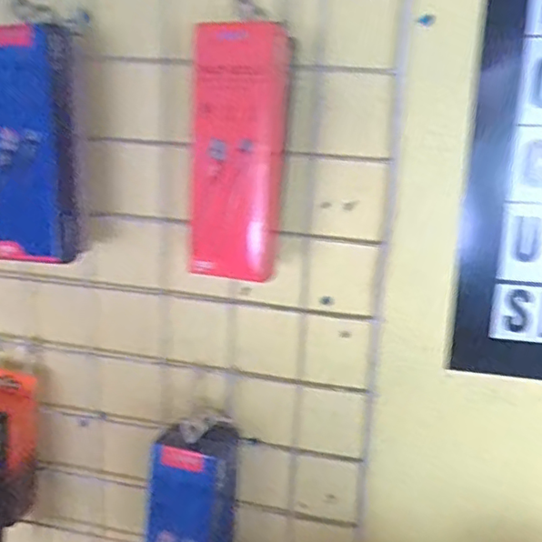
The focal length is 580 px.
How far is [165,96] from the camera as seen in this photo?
42.3 centimetres

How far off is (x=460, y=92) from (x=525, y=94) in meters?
0.039

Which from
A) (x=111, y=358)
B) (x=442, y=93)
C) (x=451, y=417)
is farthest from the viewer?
(x=111, y=358)

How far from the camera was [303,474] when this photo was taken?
1.525 ft

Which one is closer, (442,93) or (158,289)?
(442,93)

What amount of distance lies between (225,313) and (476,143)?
0.718ft

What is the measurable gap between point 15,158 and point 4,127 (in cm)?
2.1

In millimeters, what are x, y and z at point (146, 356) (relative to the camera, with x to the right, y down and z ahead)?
(-101, 69, 472)

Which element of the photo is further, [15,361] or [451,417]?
[15,361]

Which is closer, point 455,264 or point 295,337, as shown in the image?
point 455,264

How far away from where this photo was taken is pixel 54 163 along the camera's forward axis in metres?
0.402

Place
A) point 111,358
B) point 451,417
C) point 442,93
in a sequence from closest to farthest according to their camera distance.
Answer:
point 442,93 < point 451,417 < point 111,358

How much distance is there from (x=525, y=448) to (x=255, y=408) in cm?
20.3

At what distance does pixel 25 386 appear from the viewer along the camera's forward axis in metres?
0.480

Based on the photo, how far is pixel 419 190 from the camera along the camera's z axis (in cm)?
39.6

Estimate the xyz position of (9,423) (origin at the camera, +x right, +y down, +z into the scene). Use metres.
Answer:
(-0.202, 0.118, 0.447)

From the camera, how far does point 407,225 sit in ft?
1.318

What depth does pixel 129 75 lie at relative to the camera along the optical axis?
0.425m

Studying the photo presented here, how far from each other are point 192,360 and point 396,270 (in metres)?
0.177

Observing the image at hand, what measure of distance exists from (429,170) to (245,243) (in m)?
0.135

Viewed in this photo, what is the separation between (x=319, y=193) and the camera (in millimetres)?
413

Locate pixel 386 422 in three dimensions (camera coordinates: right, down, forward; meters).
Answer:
(0.086, 0.113, 0.431)

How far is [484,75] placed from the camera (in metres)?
0.375
